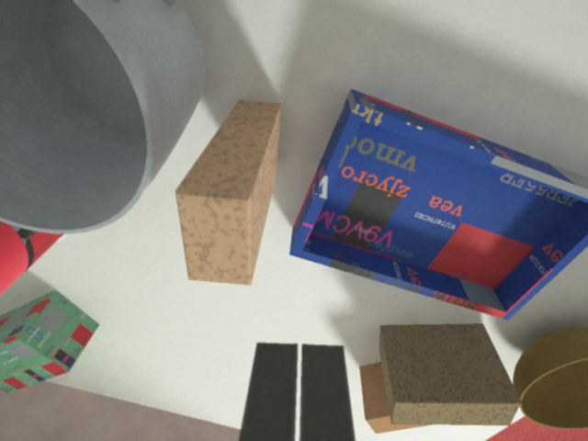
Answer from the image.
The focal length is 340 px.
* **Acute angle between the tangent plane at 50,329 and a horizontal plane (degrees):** 90
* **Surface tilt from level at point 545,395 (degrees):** 56
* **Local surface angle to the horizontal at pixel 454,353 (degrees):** 90
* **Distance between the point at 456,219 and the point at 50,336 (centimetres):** 32.6
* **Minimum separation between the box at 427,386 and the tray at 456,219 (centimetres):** 3.9
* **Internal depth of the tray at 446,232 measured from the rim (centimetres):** 2.3
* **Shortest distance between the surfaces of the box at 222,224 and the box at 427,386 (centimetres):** 17.2
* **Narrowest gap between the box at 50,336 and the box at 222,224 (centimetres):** 21.4
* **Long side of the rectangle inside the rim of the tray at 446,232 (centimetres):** 15.2
